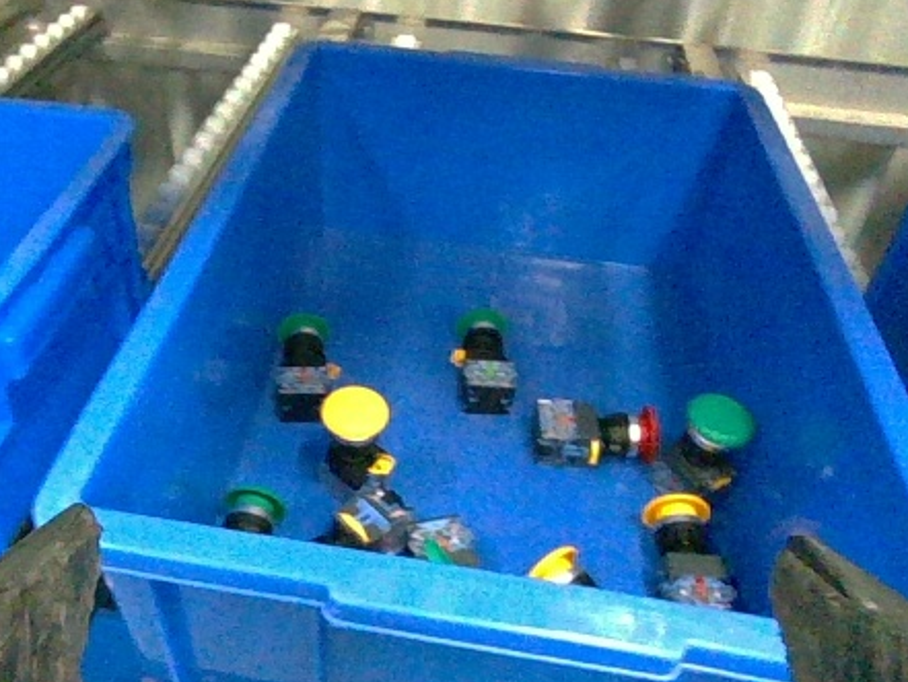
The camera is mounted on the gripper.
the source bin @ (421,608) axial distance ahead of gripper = 12.4 cm
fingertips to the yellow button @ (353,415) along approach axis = 35.5 cm
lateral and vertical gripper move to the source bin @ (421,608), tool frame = 1.3 cm to the right; 14.4 cm down
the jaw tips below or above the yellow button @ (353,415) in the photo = below
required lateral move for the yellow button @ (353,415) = left
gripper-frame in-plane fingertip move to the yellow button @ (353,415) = 1.1 cm to the left; 21.9 cm down
